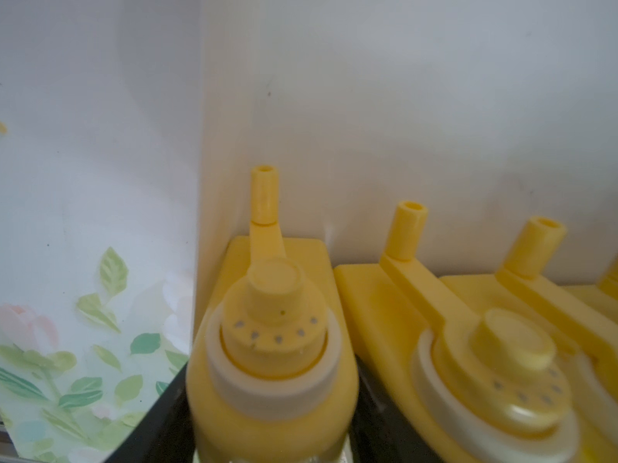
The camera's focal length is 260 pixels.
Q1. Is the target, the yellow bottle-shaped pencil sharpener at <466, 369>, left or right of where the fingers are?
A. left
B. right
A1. B. right

